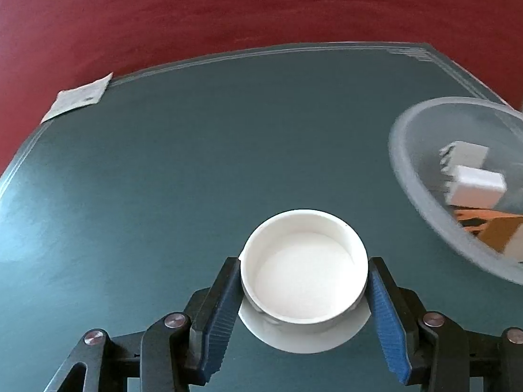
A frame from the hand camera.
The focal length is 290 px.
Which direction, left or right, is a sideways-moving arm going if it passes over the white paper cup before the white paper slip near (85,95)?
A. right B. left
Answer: B. left
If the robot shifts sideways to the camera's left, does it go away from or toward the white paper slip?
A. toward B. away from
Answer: A. toward
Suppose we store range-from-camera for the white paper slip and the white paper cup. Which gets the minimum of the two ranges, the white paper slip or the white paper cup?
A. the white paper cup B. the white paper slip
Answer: A. the white paper cup
